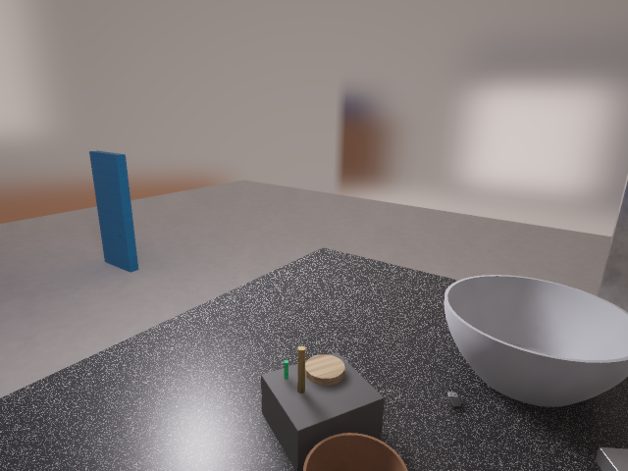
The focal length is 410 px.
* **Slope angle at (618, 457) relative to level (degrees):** 0
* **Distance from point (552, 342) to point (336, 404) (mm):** 419
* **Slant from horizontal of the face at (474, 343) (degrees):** 76
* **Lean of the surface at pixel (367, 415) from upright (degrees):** 0
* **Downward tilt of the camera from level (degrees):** 17
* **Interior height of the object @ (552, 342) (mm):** 102
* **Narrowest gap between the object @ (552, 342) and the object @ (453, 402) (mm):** 43
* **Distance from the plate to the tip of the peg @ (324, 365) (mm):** 10
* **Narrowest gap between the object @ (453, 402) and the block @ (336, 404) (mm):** 115
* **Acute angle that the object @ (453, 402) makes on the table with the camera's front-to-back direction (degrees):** 3
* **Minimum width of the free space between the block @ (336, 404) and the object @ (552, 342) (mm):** 152
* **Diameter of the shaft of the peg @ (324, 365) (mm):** 50
